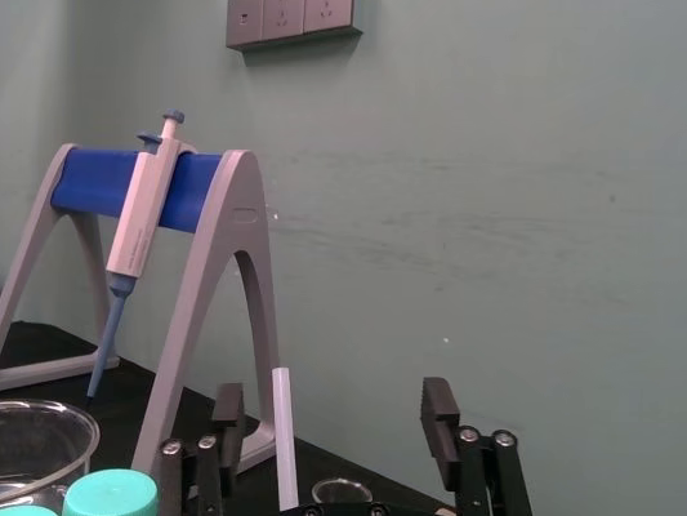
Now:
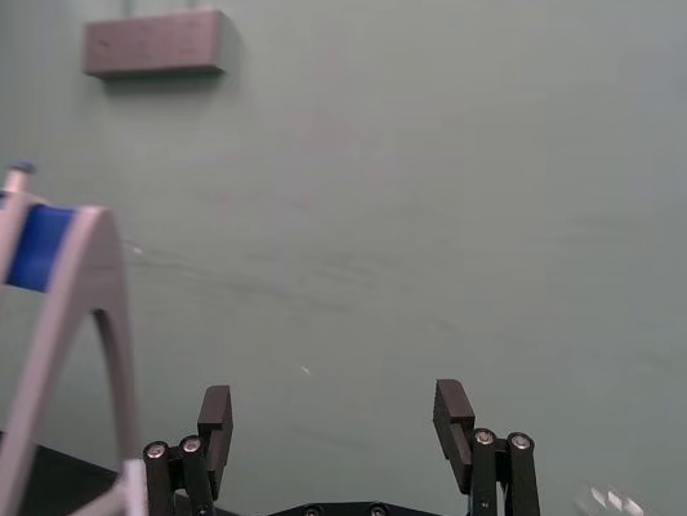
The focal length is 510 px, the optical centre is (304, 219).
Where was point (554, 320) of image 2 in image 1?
out of view
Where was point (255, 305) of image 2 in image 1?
[393, 271]
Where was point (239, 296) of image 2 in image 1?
[375, 261]
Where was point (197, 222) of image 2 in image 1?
[334, 187]
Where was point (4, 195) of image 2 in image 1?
[157, 141]
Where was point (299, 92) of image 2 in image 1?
[441, 46]
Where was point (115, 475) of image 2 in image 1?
[257, 422]
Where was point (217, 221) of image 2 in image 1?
[353, 185]
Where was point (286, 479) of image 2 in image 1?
[424, 452]
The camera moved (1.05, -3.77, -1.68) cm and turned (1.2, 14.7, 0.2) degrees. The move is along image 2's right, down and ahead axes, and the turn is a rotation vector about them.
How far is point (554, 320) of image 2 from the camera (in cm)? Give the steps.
In image 1: out of view, so can't triangulate
Depth by eye ≈ 60.5 cm
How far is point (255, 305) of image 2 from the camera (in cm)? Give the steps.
In image 1: (393, 271)
Lens distortion: small
With the camera's turn undone = (393, 271) rotated by (-1.2, -14.7, -0.2) degrees = (261, 281)
Shift in y = 281 - 305 = -24 px
Pixels from centre = 281 - 219 = 62 px
Depth = (focal length * move down - pixels from centre * move ahead) / shift = (510 * (-3.77) - 62 * (-1.68)) / (-24) = (-1922.7 - (-104.16)) / (-24) = -1818.54 / (-24) = 75.8 cm
